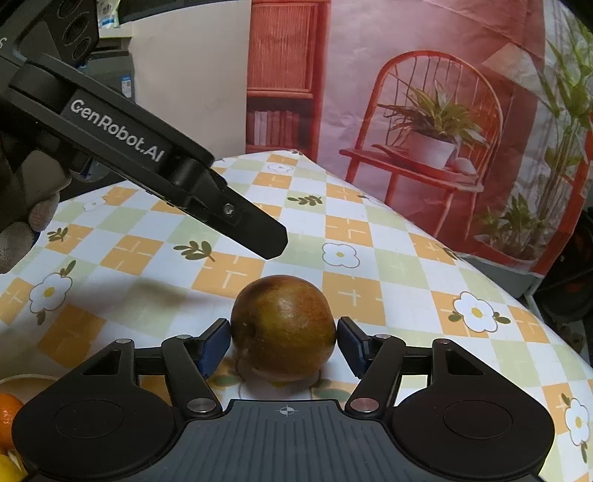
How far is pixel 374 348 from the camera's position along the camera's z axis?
0.100m

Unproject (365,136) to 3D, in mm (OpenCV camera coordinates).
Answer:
(220, -332, 677)

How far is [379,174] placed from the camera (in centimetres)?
73.5

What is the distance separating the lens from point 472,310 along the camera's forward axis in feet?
0.745

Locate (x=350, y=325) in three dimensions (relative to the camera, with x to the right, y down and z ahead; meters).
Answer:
(0.031, 0.031, 0.125)

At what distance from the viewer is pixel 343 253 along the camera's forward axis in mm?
281

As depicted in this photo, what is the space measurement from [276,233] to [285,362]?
0.200 ft

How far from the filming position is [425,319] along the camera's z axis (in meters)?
0.216

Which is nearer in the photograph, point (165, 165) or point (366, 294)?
point (165, 165)

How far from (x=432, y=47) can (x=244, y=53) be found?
2.248 feet

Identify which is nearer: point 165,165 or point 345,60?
point 165,165

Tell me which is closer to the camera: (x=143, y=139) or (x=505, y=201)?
(x=143, y=139)

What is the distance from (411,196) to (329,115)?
0.334 m

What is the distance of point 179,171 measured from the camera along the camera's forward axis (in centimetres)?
8.1

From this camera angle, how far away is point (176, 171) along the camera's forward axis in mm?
81

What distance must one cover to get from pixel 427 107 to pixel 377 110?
0.139m

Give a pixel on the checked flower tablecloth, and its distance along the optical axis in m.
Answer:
[370, 229], 0.324 m

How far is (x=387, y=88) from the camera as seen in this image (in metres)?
0.579

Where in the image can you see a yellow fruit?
(5,467)
